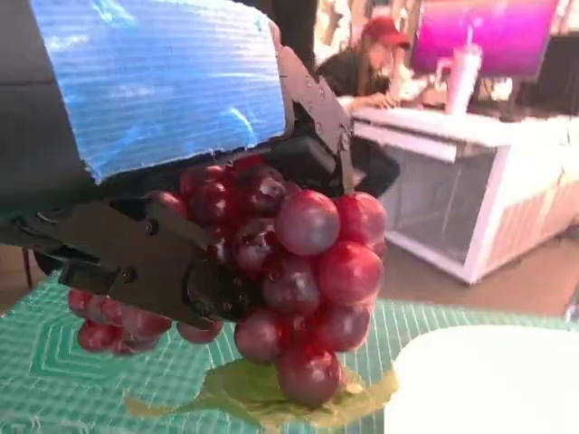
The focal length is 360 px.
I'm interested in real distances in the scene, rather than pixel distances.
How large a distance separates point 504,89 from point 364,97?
831 mm

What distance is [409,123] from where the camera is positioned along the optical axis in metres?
1.791

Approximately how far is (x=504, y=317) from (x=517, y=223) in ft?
6.115

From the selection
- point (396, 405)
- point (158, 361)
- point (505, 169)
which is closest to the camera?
point (396, 405)

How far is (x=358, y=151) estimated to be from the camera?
7.036ft

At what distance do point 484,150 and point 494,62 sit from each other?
62.0 cm

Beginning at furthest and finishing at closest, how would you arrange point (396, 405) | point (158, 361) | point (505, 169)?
point (505, 169), point (158, 361), point (396, 405)

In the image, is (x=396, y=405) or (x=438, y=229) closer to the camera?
(x=396, y=405)

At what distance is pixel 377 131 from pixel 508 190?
2.374ft

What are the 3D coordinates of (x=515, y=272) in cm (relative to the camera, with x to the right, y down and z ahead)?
(125.1, 29.4, 194.0)

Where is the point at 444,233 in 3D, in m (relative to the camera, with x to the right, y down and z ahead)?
(0.838, 0.078, 1.897)

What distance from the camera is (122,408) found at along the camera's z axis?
23.3 centimetres

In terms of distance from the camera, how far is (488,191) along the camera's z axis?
1.671m

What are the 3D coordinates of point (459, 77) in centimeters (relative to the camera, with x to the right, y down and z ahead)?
(80.8, -67.2, 166.5)

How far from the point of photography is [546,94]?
1.923 m

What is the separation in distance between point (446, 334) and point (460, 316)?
11.6 centimetres

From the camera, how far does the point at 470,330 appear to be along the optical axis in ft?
0.824

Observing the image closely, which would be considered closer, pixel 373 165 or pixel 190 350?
pixel 190 350

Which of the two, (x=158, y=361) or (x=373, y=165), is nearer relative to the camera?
(x=158, y=361)

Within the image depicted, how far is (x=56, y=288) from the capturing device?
349mm

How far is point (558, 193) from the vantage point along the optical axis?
207.9 centimetres

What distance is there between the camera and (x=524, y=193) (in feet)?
5.923

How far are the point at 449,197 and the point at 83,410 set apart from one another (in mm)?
1877
